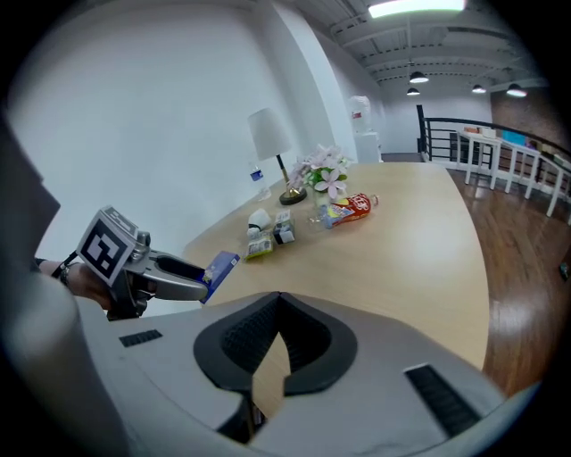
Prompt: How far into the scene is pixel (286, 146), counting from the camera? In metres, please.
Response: 0.447

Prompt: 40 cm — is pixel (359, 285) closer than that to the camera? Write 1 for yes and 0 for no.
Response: 1

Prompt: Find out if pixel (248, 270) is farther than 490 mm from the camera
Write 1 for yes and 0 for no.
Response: 0

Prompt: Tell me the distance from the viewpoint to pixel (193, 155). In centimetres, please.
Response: 60.0

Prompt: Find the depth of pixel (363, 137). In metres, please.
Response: 1.287

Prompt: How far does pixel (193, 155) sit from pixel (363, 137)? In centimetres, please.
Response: 173.8

